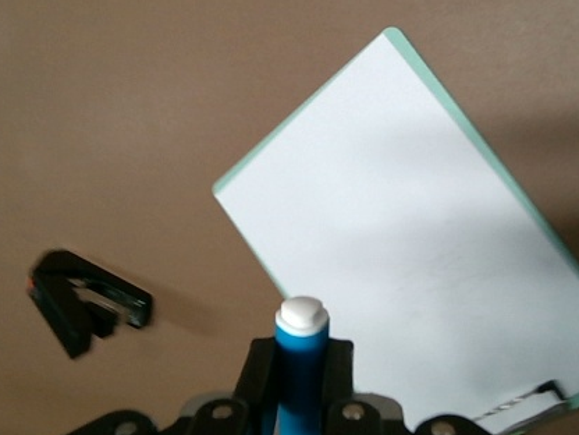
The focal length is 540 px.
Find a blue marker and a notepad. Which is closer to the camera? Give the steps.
Blue marker: pixel (301, 318), depth ≈ 15.0 cm
Notepad: pixel (379, 209), depth ≈ 43.1 cm
Compare the depths: 15.0 < 43.1
Answer: blue marker
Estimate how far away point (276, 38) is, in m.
0.443
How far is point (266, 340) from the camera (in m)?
0.154
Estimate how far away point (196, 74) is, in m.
0.480
